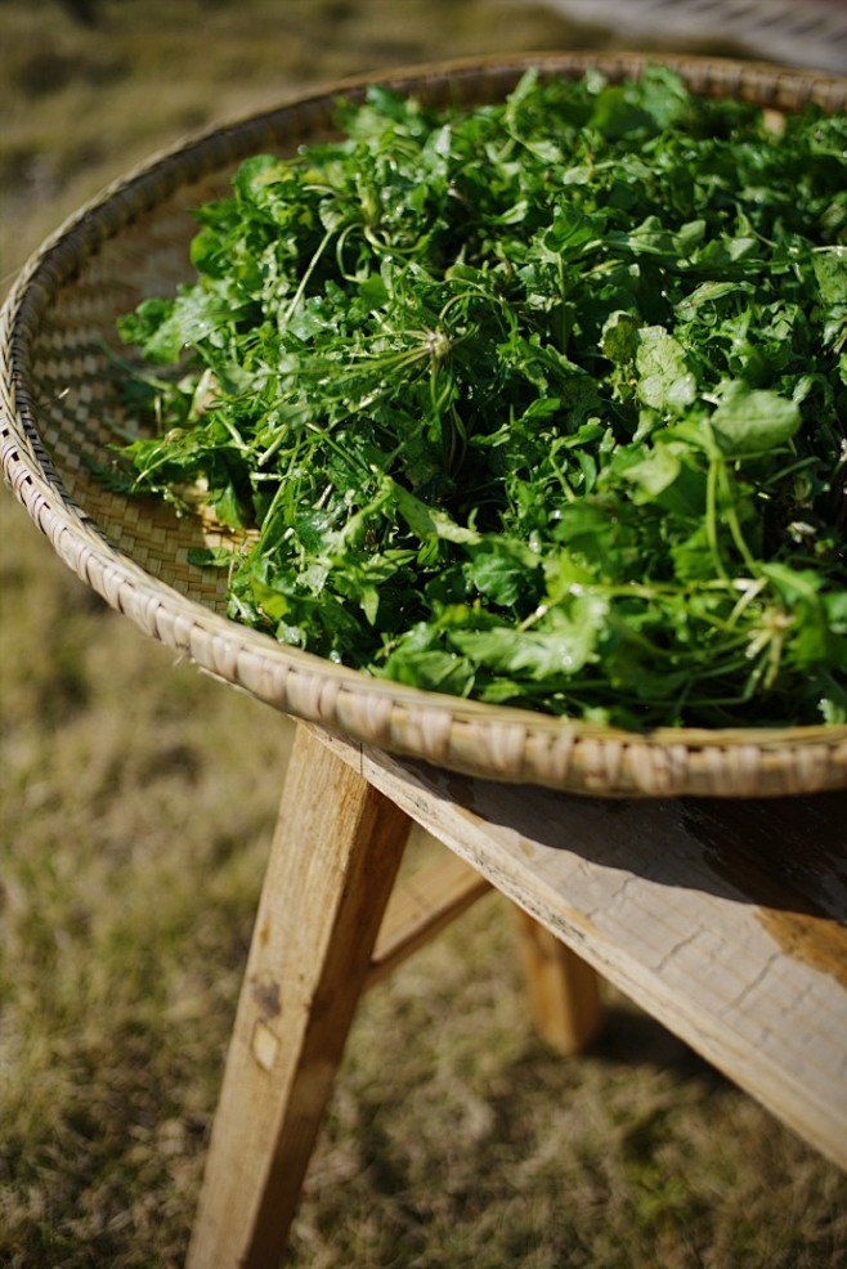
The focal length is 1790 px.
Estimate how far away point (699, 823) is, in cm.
85.8
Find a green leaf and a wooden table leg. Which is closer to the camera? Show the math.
Green leaf: at (753, 421), depth ≈ 80.8 cm
Wooden table leg: at (559, 989), depth ≈ 135.6 cm
Comparison: 80.8 < 135.6
Closer: green leaf
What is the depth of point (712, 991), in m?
0.79
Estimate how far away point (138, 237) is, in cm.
117.7
